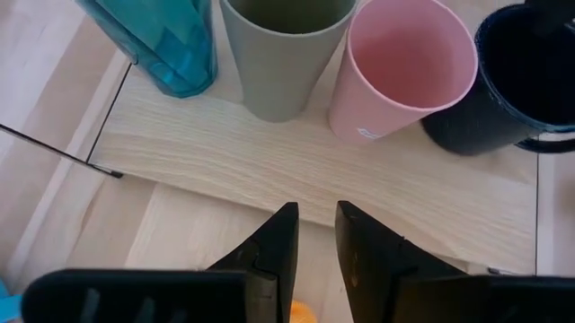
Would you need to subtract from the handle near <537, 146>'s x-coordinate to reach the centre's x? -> yes
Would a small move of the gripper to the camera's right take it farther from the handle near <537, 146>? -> no
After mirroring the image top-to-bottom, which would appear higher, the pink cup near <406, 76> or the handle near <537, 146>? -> the handle
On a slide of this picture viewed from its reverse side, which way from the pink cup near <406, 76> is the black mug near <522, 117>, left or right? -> left
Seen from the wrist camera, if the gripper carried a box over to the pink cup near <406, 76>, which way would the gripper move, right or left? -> right
